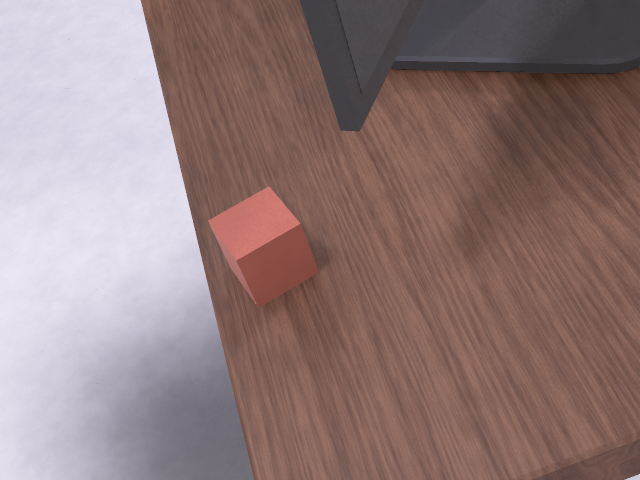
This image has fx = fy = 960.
The distance between the lens and the cube is 445 mm.
Width-wise, the cube comes in at 39 mm.
